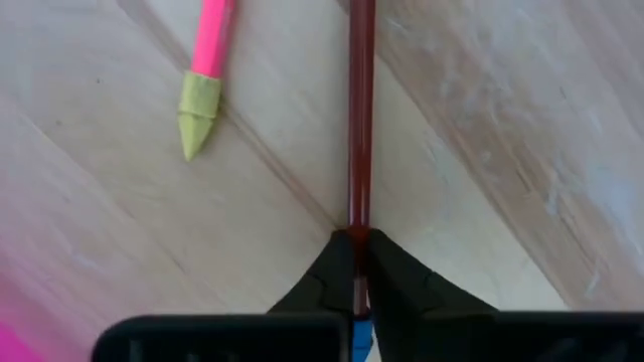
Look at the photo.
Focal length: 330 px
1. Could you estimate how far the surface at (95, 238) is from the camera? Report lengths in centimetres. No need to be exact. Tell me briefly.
It's about 10 cm away.
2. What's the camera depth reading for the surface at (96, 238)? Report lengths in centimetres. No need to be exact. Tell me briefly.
Roughly 10 cm from the viewpoint.
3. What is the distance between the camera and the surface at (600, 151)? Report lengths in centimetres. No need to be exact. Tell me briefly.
I'd say 10 cm.
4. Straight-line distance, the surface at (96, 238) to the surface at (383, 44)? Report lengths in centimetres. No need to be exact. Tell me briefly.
I get 11 cm.
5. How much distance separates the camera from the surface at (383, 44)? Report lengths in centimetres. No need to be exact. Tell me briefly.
The camera is 9 cm from the surface at (383, 44).
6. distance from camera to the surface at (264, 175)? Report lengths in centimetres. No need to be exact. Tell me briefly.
10 cm or so.
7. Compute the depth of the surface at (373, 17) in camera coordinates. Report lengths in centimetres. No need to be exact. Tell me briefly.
Close to 9 cm.
